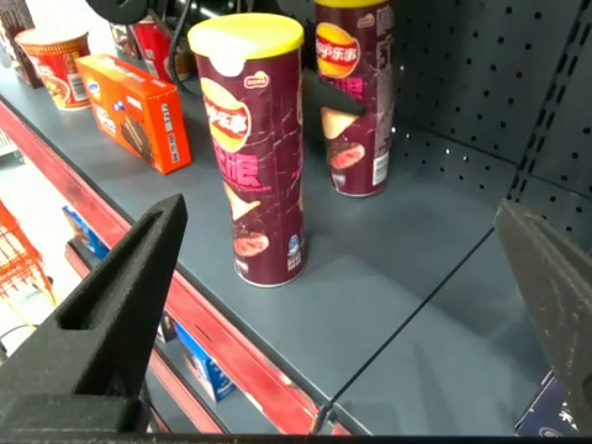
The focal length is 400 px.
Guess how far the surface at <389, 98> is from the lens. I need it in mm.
389 millimeters.
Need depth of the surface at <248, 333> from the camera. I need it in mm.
333 millimeters.
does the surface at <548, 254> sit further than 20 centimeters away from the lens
No.
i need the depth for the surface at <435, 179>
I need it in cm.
45.2 centimeters.
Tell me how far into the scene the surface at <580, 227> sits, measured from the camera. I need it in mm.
374 millimeters.
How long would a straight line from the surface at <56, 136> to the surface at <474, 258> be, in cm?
56.1 centimeters.
